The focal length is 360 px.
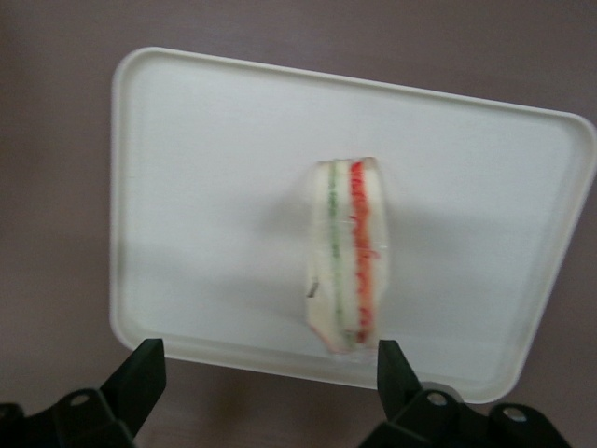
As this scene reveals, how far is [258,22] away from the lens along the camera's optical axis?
27.2 cm

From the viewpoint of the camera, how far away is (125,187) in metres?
0.308

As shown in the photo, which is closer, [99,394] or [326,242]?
[99,394]

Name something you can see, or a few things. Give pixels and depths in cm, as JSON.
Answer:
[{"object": "tray", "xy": [205, 187], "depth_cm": 30.6}]

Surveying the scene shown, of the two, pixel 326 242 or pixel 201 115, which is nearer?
pixel 326 242

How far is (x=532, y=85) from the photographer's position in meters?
0.274

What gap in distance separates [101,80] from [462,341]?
384 mm

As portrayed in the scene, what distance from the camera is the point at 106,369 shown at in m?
0.360

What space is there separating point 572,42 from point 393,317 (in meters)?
0.255

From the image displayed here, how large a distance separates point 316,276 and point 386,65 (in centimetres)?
16.9

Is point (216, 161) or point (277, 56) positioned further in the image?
point (216, 161)

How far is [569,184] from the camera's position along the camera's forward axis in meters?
0.292

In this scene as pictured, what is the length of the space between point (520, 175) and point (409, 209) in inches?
3.62

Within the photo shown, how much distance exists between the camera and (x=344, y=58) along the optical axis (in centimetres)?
27.5

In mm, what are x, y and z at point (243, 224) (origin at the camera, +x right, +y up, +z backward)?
(-49, 4, -313)

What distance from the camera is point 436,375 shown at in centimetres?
34.4

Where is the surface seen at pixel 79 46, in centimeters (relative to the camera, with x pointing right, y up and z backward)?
(-17.3, 14.3, -28.2)

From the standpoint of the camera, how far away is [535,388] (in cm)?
34.4
